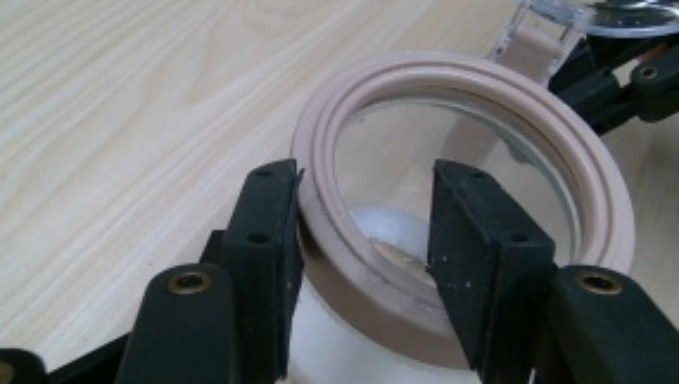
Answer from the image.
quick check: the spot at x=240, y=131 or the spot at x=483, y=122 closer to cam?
the spot at x=483, y=122

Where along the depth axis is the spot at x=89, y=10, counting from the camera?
~25.5 centimeters

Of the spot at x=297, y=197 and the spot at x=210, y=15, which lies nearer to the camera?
the spot at x=297, y=197

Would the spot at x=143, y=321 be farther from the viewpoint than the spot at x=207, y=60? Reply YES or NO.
NO

